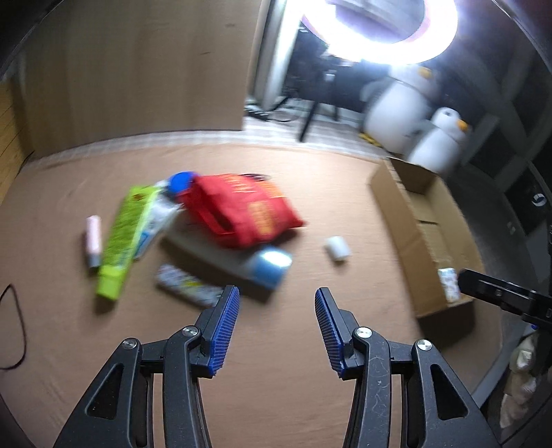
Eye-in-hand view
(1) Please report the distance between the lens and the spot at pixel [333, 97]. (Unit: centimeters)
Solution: The spot at pixel [333, 97] sits about 41.2 centimeters away.
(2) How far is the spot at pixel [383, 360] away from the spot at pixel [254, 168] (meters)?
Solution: About 0.304 meters.
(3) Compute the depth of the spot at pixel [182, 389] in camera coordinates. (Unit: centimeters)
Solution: 4.7 centimeters from the camera.
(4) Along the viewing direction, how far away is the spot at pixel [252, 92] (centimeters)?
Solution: The camera is 42.6 centimeters from the spot at pixel [252, 92].
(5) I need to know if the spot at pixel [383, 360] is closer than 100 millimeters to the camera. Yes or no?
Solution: yes
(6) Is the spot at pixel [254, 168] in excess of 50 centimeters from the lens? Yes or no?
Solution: no
